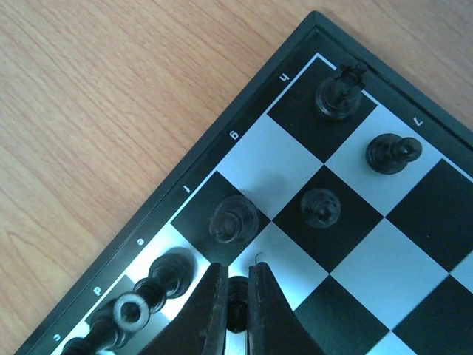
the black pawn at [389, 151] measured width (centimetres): 1.5
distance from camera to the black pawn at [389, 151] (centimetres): 9.9
